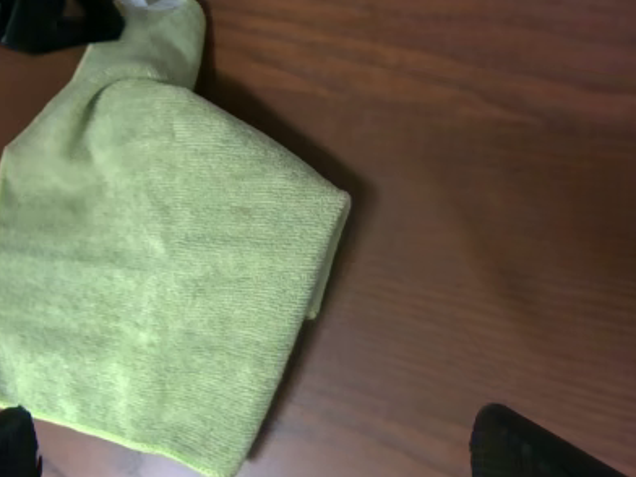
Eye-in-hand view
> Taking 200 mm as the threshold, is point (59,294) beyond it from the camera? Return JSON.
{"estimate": true}
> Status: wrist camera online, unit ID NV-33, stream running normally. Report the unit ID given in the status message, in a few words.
NV-33
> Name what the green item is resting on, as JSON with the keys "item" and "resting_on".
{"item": "green cloth", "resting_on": "brown wooden surface"}
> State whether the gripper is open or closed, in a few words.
It looks open.
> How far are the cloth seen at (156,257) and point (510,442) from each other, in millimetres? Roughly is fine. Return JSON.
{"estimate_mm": 232}
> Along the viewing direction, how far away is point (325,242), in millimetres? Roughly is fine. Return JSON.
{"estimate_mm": 253}
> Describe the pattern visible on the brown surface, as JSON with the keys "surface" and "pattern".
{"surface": "brown surface", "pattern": "wood grain"}
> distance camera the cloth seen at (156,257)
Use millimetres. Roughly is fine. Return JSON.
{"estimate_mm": 282}
